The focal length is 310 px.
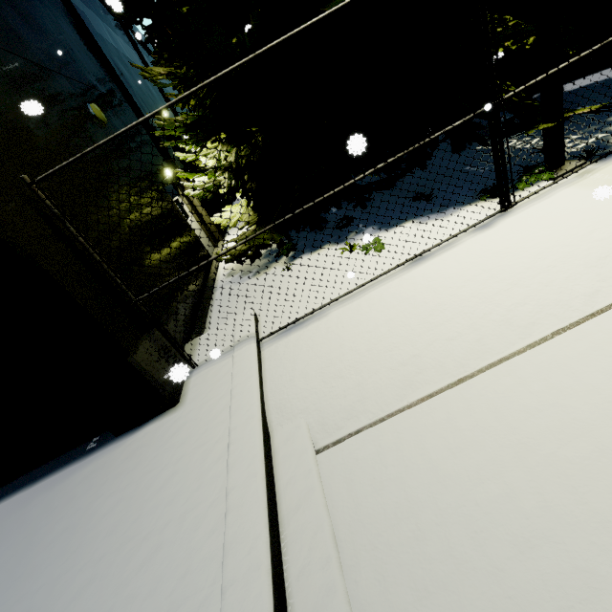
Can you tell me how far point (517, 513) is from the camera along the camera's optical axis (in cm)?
186

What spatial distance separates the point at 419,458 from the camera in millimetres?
2367

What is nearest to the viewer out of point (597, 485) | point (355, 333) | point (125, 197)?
point (597, 485)

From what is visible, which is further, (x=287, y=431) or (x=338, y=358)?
(x=338, y=358)

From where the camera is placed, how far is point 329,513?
2305 millimetres

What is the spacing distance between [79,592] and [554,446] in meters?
3.75

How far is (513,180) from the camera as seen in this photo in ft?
13.9

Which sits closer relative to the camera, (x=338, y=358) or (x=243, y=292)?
(x=338, y=358)

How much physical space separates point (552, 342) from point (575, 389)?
0.50 metres

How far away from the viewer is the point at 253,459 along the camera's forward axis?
8.84 ft

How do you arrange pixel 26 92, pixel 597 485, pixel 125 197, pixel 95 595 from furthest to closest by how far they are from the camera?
pixel 125 197 > pixel 26 92 > pixel 95 595 > pixel 597 485

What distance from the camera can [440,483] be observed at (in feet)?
7.13

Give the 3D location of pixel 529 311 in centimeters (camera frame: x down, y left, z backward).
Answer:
(5, -215, -295)

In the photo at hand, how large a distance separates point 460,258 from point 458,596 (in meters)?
3.43

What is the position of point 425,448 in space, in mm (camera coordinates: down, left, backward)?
(1124, -936, -2406)

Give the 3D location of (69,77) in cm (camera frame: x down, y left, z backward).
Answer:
(-475, 492, -637)

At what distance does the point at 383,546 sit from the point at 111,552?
7.64 ft

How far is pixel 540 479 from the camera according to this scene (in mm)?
1943

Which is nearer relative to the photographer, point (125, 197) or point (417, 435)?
point (417, 435)

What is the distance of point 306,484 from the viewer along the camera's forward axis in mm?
2535

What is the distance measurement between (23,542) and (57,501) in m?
0.40

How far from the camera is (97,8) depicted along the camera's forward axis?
1217cm

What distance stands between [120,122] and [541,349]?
10.1 meters
